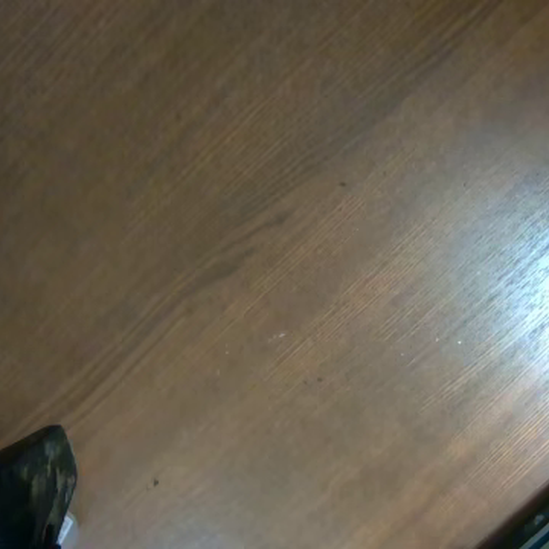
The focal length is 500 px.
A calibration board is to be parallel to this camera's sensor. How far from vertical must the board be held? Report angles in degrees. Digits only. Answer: 79
